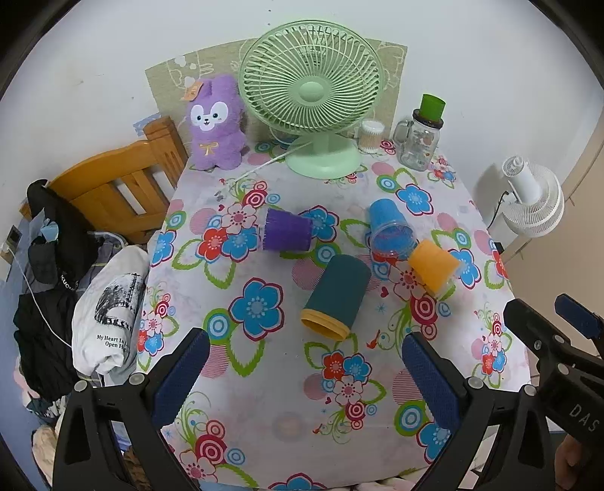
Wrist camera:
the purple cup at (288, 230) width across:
7.1 centimetres
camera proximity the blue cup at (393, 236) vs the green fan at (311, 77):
The green fan
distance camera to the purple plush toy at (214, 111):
38.6 centimetres
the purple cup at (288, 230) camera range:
33.7 centimetres
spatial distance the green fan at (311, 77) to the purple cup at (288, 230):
22.9 centimetres
